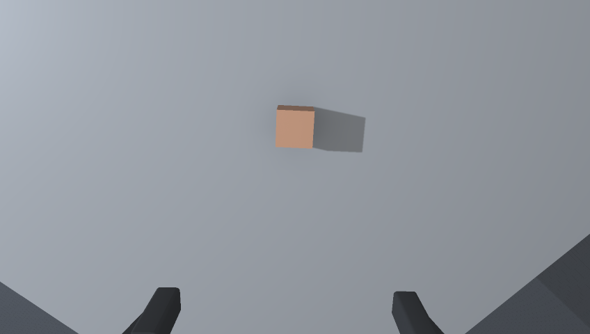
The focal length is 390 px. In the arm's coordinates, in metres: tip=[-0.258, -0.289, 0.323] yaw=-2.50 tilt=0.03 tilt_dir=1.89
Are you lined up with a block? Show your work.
Block: at (294, 126)
Going straight down, the gripper lands at: (293, 138)
Gap right in the picture ≈ 0.001 m
Gap up in the picture ≈ 0.010 m
Picture right, in the arm's axes = (cos(yaw), sin(yaw)) = (cos(-2.50), sin(-2.50)) = (-0.801, -0.598)
Picture up, in the arm's axes = (-sin(yaw), cos(yaw)) = (0.598, -0.801)
Move = gap right * picture right + gap up * picture up = 0.001 * (-0.801, -0.598) + 0.010 * (0.598, -0.801) = (0.005, -0.009) m
Target = tip + move = (-0.258, -0.289) + (0.005, -0.009) = (-0.253, -0.298) m
Distance to move = sqrt(0.005^2 + (-0.009)^2) = 0.010 m
Lined up (within 0.02 m)? 0.010 < 0.02, so yes
